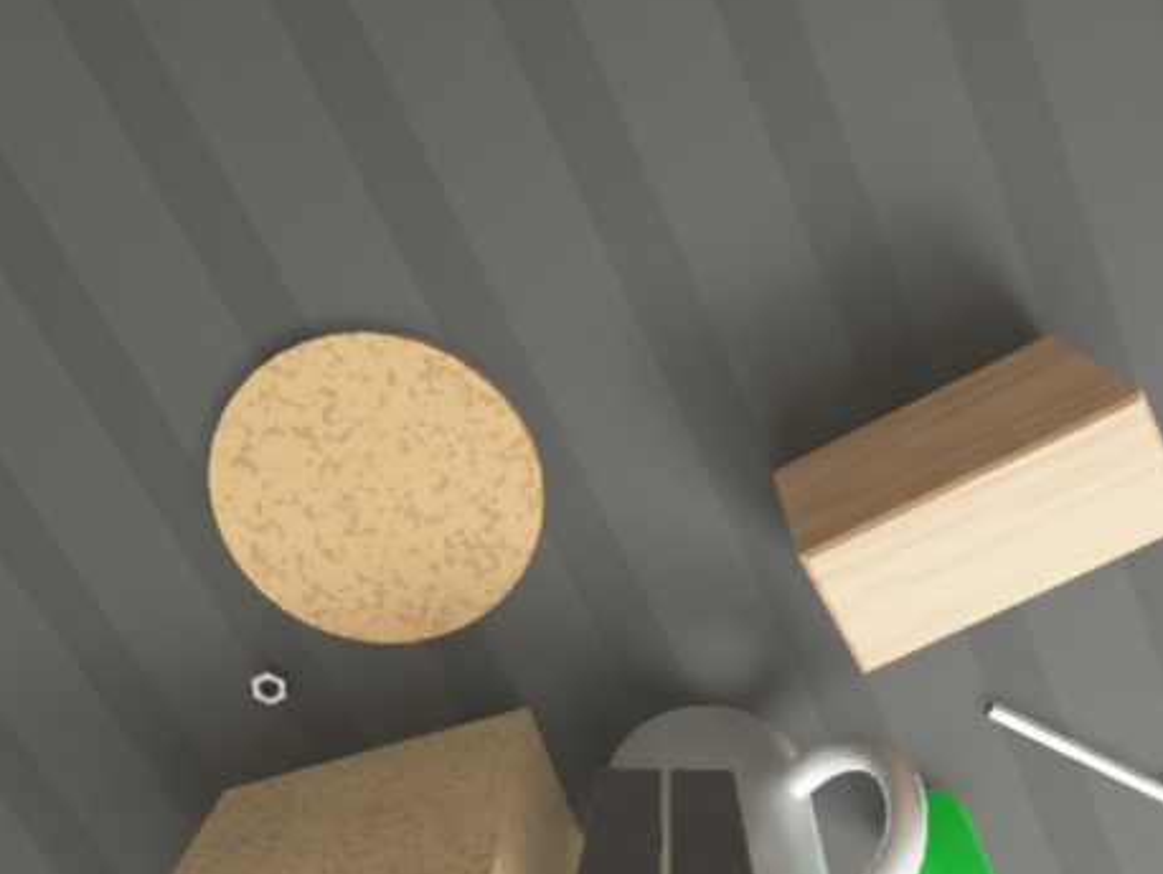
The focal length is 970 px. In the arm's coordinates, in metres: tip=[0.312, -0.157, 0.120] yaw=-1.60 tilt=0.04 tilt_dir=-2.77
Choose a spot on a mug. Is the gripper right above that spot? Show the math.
Mug: at (793, 839)
Going straight down, the gripper lands at: (659, 370)
Gap right in the image ≈ 0.037 m
Gap up in the image ≈ -0.115 m
Image right, in the arm's axes = (cos(yaw), sin(yaw)) = (cos(-1.60), sin(-1.60)) = (-0.029, -1.000)
Image up, in the arm's axes = (-sin(yaw), cos(yaw)) = (1.000, -0.029)
Move = gap right × image right + gap up × image up = 0.037 × (-0.029, -1.000) + (-0.115) × (1.000, -0.029) = (-0.116, -0.034) m
Goal = tip + move = (0.312, -0.157) + (-0.116, -0.034) = (0.196, -0.191) m
Length of the move = √((-0.116)² + (-0.034)²) = 0.121 m
Lined up (within 0.02 m)? 0.121 ≥ 0.02, so no
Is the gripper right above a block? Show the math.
Block: at (978, 499)
Going straight down, the gripper lands at: (659, 370)
Gap right in the image ≈ 0.073 m
Gap up in the image ≈ -0.014 m
Image right, in the arm's axes = (cos(yaw), sin(yaw)) = (cos(-1.60), sin(-1.60)) = (-0.029, -1.000)
Image up, in the arm's axes = (-sin(yaw), cos(yaw)) = (1.000, -0.029)
Move = gap right × image right + gap up × image up = 0.073 × (-0.029, -1.000) + (-0.014) × (1.000, -0.029) = (-0.016, -0.073) m
Goal = tip + move = (0.312, -0.157) + (-0.016, -0.073) = (0.296, -0.230) m
Length of the move = √((-0.016)² + (-0.073)²) = 0.075 m
Lined up (within 0.02 m)? 0.075 ≥ 0.02, so no
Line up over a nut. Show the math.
Nut: at (265, 689)
Going straight down, the gripper lands at: (659, 370)
Gap right in the image ≈ -0.121 m
Gap up in the image ≈ -0.103 m
Image right, in the arm's axes = (cos(yaw), sin(yaw)) = (cos(-1.60), sin(-1.60)) = (-0.029, -1.000)
Image up, in the arm's axes = (-sin(yaw), cos(yaw)) = (1.000, -0.029)
Move = gap right × image right + gap up × image up = -0.121 × (-0.029, -1.000) + (-0.103) × (1.000, -0.029) = (-0.099, 0.124) m
Goal = tip + move = (0.312, -0.157) + (-0.099, 0.124) = (0.213, -0.033) m
Length of the move = √((-0.099)² + 0.124²) = 0.159 m
Lined up already (within 0.02 m)? 0.159 ≥ 0.02, so no
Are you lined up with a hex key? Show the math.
Hex key: at (1110, 766)
Going straight down, the gripper lands at: (659, 370)
Gap right in the image ≈ 0.144 m
Gap up in the image ≈ -0.125 m
Image right, in the arm's axes = (cos(yaw), sin(yaw)) = (cos(-1.60), sin(-1.60)) = (-0.029, -1.000)
Image up, in the arm's axes = (-sin(yaw), cos(yaw)) = (1.000, -0.029)
Move = gap right × image right + gap up × image up = 0.144 × (-0.029, -1.000) + (-0.125) × (1.000, -0.029) = (-0.129, -0.140) m
Goal = tip + move = (0.312, -0.157) + (-0.129, -0.140) = (0.183, -0.297) m
Length of the move = √((-0.129)² + (-0.140)²) = 0.190 m
Lined up (within 0.02 m)? 0.190 ≥ 0.02, so no
